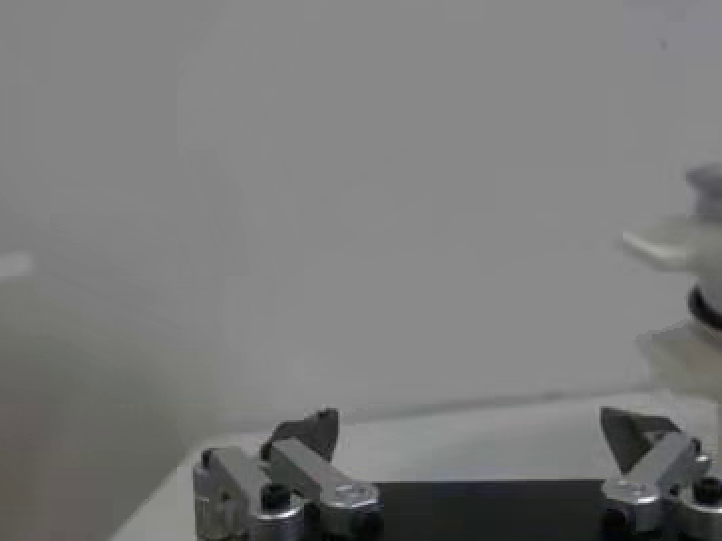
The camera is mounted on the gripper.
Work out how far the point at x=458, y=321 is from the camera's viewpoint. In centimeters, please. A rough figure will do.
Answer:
~64 cm.
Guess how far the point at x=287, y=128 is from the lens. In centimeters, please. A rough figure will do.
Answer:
~63 cm.
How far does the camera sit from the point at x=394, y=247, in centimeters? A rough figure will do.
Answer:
~63 cm.
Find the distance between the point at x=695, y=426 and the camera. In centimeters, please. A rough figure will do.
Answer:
~51 cm.
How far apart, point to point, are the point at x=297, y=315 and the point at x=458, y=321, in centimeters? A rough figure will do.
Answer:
~16 cm.
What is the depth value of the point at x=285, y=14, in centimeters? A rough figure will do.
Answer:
~61 cm.
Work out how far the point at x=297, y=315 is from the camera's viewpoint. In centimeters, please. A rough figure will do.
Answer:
~66 cm.
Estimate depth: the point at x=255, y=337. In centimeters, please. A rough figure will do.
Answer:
~67 cm.
